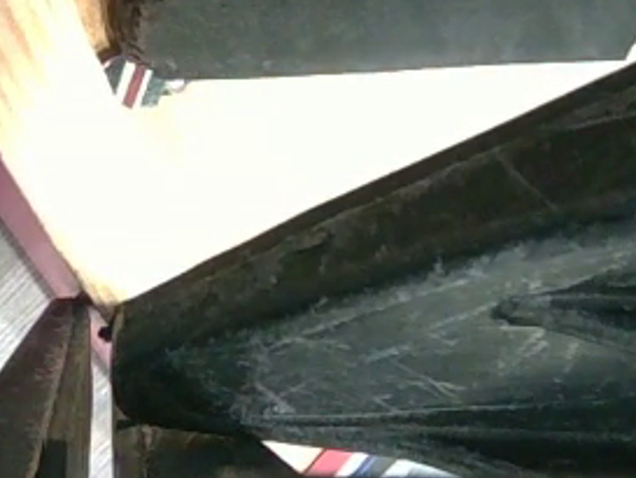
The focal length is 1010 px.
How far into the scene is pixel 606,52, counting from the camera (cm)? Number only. 13.1
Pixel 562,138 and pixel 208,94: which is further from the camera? pixel 208,94
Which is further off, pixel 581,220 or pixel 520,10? pixel 520,10
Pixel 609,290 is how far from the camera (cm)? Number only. 8.0
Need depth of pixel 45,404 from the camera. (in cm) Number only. 9.8
